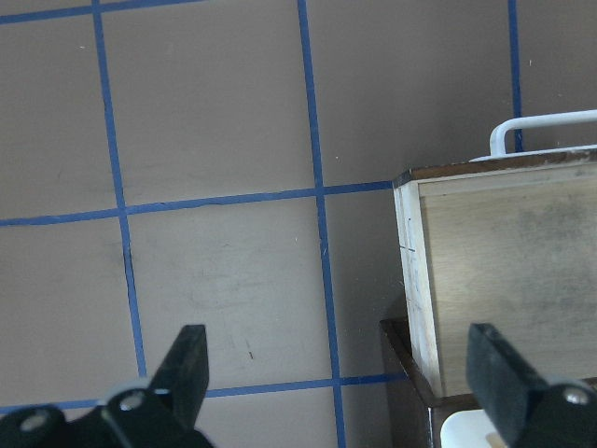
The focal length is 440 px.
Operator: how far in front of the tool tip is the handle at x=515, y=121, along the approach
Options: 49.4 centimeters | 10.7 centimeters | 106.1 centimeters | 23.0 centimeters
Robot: 23.0 centimeters
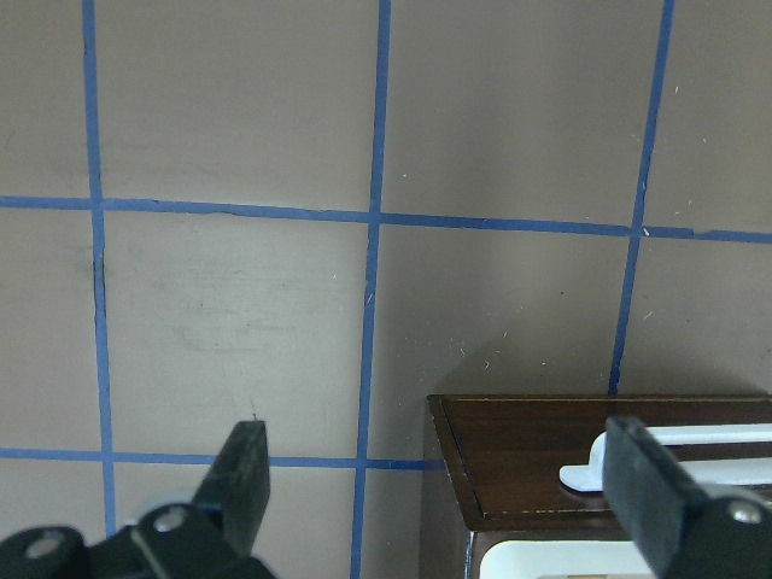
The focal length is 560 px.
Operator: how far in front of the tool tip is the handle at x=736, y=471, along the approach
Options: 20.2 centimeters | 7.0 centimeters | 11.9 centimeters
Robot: 20.2 centimeters
